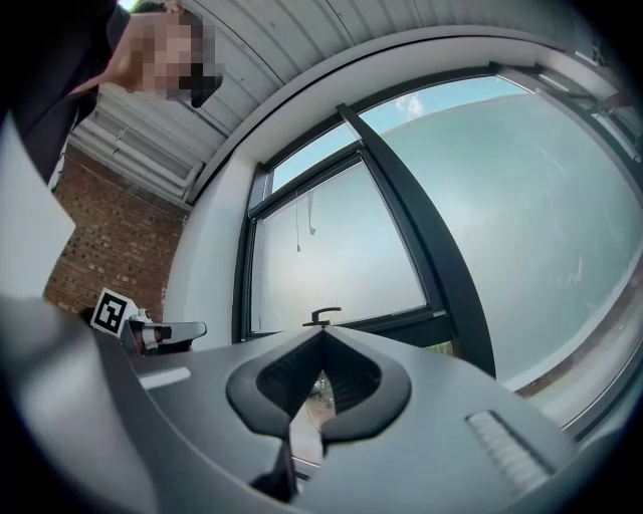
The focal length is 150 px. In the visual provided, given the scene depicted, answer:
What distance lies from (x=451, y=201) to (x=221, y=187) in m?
1.228

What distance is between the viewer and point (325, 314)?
0.542 meters

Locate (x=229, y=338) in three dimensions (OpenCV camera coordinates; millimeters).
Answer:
(-467, 425, 602)

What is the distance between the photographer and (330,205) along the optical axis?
2.379 feet

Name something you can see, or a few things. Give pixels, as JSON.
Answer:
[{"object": "brick wall", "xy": [101, 241]}]

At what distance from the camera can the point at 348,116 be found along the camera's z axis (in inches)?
30.64

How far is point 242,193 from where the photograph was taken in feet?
3.321

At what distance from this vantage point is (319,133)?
3.573 ft

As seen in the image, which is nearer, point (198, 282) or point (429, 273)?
point (429, 273)

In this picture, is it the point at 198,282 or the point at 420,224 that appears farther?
the point at 198,282

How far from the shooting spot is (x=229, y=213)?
0.857m

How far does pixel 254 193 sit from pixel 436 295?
1.258 meters

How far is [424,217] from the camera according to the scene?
37.6 cm

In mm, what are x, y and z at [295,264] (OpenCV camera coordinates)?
(-141, 62, 706)

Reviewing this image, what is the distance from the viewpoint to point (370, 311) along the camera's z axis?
0.468m

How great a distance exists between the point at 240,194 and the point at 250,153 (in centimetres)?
52.9

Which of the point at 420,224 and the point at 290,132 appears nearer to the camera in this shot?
the point at 420,224

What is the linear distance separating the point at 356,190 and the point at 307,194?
0.300m
